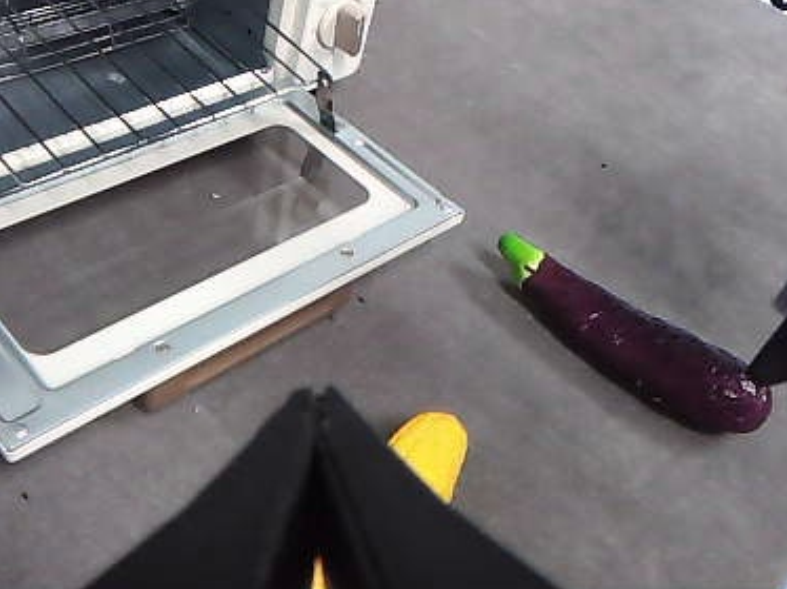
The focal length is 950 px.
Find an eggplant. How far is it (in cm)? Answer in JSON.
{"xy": [689, 379], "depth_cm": 51.6}
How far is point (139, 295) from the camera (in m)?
0.532
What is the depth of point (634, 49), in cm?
83.1
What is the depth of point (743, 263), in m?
0.645
